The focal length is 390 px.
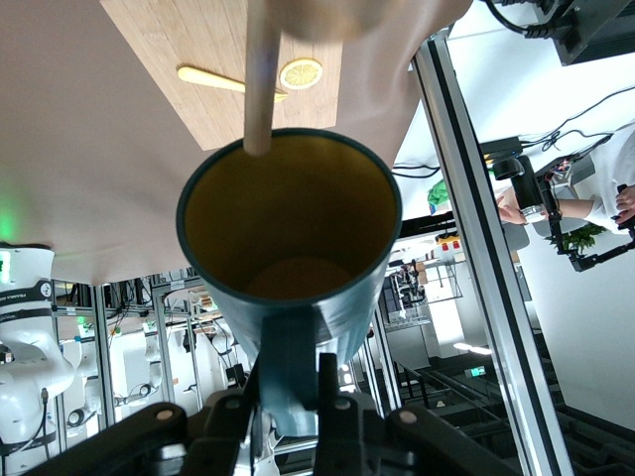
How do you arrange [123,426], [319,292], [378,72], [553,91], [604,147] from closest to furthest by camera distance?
[123,426] → [319,292] → [378,72] → [553,91] → [604,147]

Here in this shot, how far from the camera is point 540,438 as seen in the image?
41.9cm

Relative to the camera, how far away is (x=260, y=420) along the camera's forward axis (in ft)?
0.428

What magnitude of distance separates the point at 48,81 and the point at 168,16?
188mm

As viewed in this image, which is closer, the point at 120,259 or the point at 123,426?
the point at 123,426

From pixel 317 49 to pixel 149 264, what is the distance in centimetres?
124.3

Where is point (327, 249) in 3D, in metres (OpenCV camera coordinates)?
(0.004, 0.004, 0.212)

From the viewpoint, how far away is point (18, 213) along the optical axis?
31.22 inches

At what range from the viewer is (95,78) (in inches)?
18.31

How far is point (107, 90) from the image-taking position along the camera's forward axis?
491mm

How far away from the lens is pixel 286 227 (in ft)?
0.658

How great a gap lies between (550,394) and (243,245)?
1.352 feet

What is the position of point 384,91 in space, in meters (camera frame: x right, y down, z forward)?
(0.103, -0.244, 0.622)

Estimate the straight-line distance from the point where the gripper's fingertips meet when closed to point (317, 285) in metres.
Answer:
0.061

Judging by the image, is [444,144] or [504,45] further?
[504,45]

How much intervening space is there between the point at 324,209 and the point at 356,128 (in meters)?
0.587

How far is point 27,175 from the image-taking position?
651 mm

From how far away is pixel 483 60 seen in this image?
0.624m

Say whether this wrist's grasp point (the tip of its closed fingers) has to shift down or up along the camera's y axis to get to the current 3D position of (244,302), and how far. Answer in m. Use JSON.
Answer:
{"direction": "up", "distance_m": 0.043}

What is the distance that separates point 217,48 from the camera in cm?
44.1

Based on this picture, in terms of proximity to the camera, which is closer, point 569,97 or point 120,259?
point 569,97

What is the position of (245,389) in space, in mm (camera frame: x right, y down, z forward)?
(-25, 49, 128)

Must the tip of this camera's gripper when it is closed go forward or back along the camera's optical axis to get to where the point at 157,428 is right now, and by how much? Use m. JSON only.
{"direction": "back", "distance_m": 0.060}

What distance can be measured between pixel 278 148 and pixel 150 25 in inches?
13.04

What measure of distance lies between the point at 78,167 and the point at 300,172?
64.3cm

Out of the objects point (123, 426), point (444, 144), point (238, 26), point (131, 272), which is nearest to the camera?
point (123, 426)

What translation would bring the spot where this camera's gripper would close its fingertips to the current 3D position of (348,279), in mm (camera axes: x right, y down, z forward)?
(26, -42, 50)
